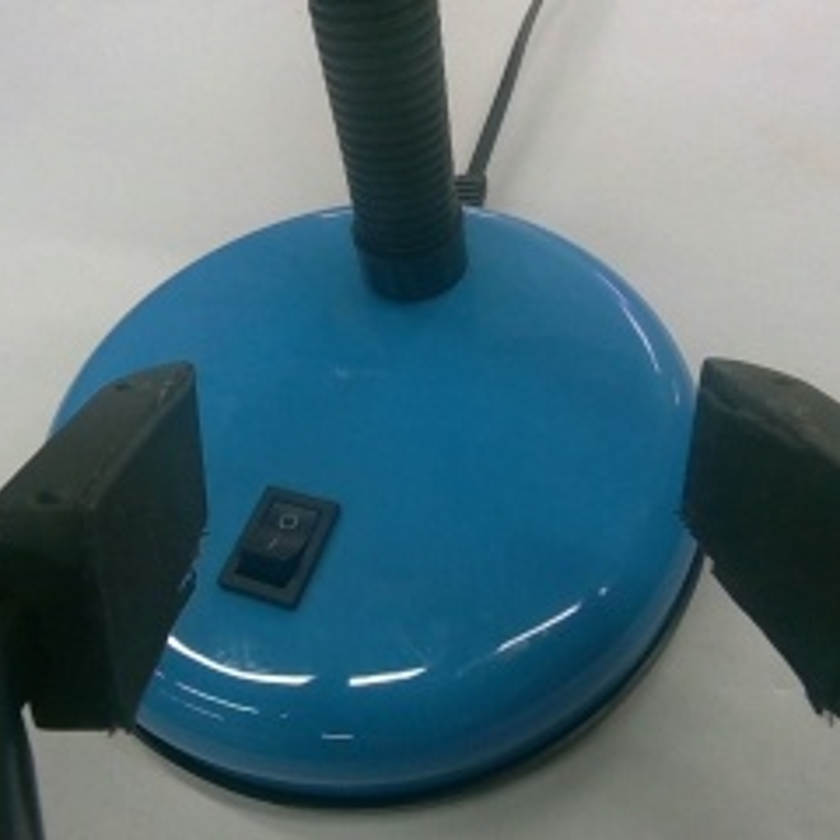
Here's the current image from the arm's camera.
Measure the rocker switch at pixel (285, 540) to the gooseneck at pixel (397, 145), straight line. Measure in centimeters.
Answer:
about 7.6 centimeters
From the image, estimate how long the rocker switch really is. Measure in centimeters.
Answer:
about 2.1 centimeters
